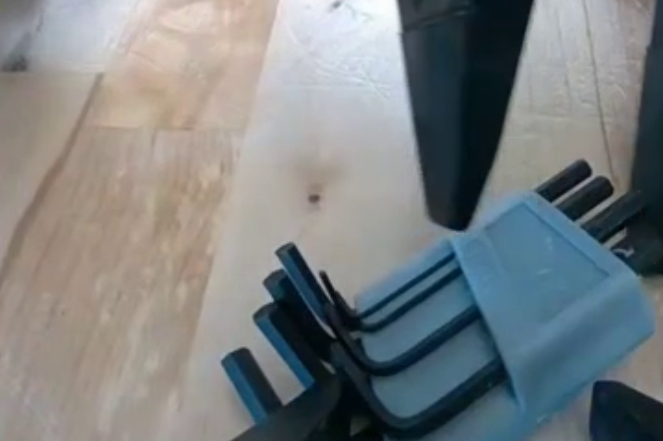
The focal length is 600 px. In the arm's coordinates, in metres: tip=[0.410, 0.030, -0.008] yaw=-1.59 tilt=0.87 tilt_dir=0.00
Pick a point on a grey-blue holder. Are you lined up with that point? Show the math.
Grey-blue holder: at (540, 312)
Where the gripper would land if lowered vertically: (478, 410)
Gap right in the image ~ 0.010 m
Gap up in the image ~ 0.012 m
Image right, in the arm's axes = (cos(yaw), sin(yaw)) = (cos(-1.59), sin(-1.59)) = (-0.019, -1.000)
Image up, in the arm's axes = (-sin(yaw), cos(yaw)) = (1.000, -0.019)
Move = gap right * image right + gap up * image up = 0.010 * (-0.019, -1.000) + 0.012 * (1.000, -0.019) = (0.012, -0.010) m
New position = tip + move = (0.410, 0.030) + (0.012, -0.010) = (0.422, 0.020) m
Length of the move = sqrt(0.012**2 + (-0.010)**2) = 0.016 m
Lined up (within 0.02 m)? 0.016 < 0.02, so yes
